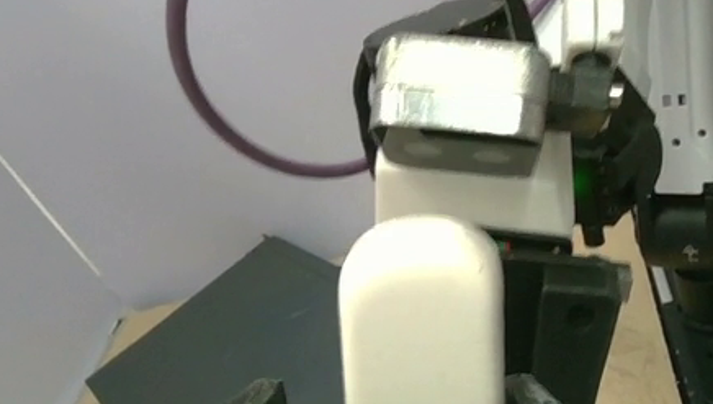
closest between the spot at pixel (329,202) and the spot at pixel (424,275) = spot at pixel (424,275)
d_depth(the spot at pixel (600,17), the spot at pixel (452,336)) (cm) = 5
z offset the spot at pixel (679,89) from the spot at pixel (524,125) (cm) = 30
